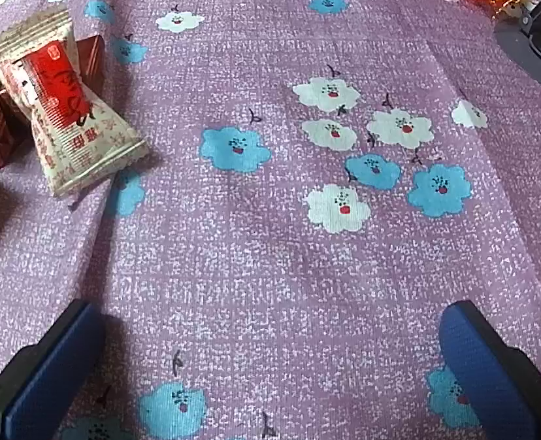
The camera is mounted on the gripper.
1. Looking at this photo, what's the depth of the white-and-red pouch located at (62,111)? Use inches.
4.9 inches
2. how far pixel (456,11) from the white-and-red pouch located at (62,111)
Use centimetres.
23.1 centimetres
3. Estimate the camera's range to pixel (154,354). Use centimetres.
11.0 centimetres
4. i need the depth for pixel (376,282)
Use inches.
4.8 inches
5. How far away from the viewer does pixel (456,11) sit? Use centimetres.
21.1 centimetres
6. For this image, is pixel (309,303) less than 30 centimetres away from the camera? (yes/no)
Yes
